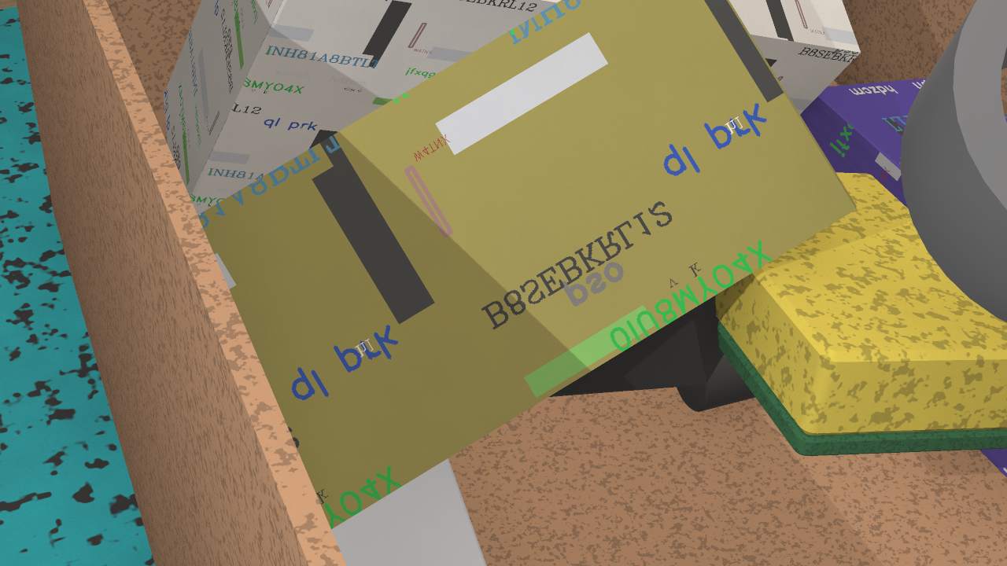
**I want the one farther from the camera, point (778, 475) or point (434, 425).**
point (778, 475)

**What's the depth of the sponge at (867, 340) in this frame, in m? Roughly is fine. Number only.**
0.38

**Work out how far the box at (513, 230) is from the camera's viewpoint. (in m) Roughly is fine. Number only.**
0.40

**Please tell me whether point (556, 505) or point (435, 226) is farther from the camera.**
point (556, 505)

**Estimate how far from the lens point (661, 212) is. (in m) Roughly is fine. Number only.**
0.40

